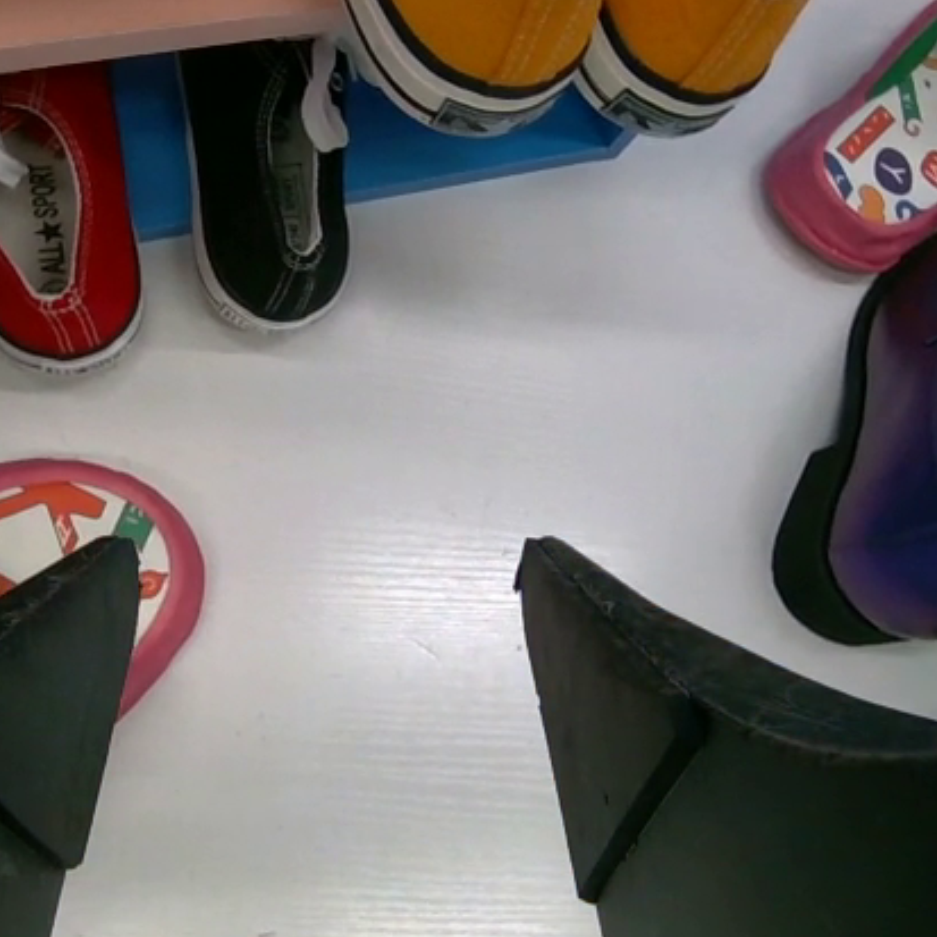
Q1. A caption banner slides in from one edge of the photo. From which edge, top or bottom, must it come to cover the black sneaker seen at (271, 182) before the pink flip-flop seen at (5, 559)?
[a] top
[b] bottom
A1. a

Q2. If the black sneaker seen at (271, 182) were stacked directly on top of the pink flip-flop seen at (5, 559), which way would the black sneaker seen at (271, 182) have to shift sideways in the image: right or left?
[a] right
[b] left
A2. b

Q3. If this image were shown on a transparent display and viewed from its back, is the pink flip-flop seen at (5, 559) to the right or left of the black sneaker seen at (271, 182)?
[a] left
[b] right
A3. b

